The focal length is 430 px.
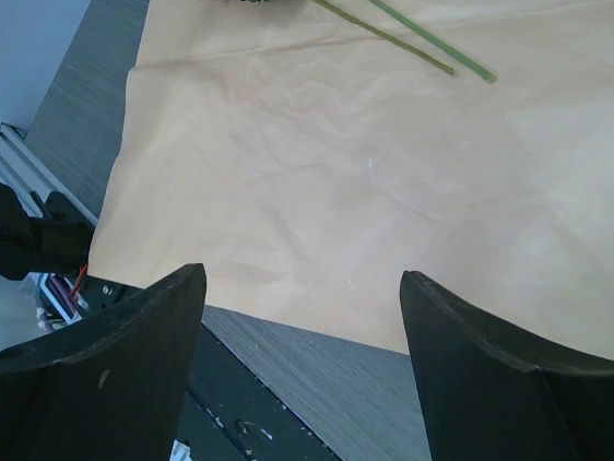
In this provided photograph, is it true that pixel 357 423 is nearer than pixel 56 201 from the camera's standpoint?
Yes

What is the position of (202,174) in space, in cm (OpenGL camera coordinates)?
(-10.8, 5.9, -44.5)

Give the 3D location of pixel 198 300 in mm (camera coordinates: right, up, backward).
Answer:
(-36, -23, -142)

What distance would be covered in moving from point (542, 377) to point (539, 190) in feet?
0.884

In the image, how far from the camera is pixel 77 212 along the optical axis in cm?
53.5

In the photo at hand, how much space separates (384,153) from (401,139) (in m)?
0.018

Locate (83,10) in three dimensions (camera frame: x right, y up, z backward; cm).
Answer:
(-32.4, 31.9, -61.2)

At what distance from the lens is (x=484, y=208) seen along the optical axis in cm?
30.9

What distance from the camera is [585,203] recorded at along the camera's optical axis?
0.912 feet

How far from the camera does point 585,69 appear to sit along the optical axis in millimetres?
290

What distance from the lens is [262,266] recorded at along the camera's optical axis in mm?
392

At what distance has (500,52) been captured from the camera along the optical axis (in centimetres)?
31.9

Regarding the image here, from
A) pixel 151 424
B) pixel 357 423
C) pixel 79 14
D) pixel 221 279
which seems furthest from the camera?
pixel 79 14

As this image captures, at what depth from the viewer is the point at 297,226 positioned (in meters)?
0.382

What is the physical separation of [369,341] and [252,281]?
4.80 inches

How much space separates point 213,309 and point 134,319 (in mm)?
329

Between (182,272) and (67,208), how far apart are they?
0.490m

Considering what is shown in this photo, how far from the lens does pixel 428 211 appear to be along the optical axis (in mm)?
329

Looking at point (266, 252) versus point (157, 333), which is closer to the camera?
point (157, 333)

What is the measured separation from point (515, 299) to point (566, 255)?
4.4cm

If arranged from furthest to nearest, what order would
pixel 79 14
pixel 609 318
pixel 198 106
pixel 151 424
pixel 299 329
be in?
pixel 79 14 > pixel 198 106 > pixel 299 329 > pixel 609 318 > pixel 151 424

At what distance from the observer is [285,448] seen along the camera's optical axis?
35.6 cm

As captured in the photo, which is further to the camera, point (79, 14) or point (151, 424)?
point (79, 14)
